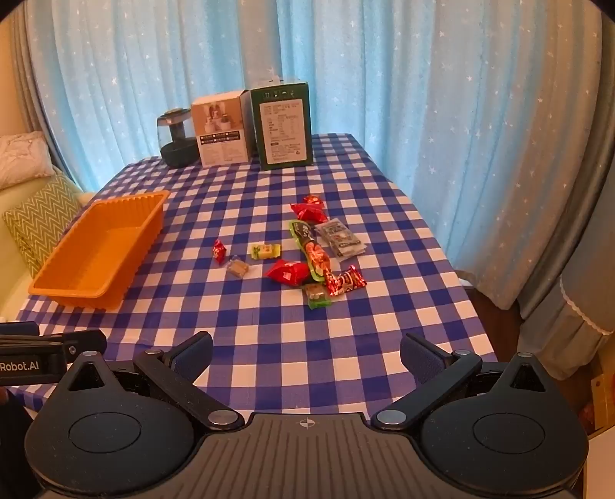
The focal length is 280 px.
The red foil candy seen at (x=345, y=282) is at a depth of 14.6 in.
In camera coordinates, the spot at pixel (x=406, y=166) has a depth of 36.8 in.
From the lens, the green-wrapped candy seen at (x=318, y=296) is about 14.1 in away.
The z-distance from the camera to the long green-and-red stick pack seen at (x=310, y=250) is 15.4 in.
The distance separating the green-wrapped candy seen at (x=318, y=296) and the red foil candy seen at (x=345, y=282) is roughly 1.6 in.
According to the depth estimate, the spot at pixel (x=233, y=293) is 15.2 in from the camera.
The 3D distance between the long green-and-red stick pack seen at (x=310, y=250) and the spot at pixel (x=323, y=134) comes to 24.3 in.
